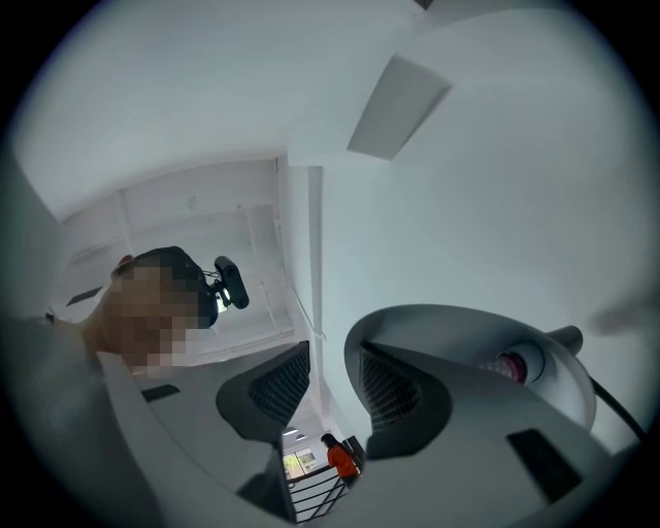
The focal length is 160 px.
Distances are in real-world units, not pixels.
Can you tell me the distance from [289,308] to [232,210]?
1.609 metres

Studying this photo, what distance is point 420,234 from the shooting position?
1.081ft

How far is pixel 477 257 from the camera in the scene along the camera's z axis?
0.734 ft

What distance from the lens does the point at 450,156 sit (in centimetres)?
21.9

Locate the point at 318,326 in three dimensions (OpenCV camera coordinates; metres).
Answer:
(-0.136, 0.483, 1.184)

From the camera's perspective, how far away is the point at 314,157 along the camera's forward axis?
0.396m

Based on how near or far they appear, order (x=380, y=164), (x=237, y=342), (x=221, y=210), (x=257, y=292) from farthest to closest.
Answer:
(x=237, y=342), (x=257, y=292), (x=221, y=210), (x=380, y=164)

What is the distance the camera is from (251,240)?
1.551 metres

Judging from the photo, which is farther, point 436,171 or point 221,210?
point 221,210

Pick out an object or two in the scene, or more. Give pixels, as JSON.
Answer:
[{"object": "bulb", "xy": [510, 364]}]

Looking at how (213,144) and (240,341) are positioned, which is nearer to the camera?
(213,144)

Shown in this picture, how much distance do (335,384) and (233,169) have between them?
221.1cm

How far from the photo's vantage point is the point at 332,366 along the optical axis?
1211 millimetres

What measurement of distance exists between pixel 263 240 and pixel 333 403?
111.87 inches

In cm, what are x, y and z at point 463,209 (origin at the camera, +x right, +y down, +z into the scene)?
(23.5, -10.2, 23.0)

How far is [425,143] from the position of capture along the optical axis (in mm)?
252

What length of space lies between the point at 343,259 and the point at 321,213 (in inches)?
11.30

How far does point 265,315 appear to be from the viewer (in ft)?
7.536
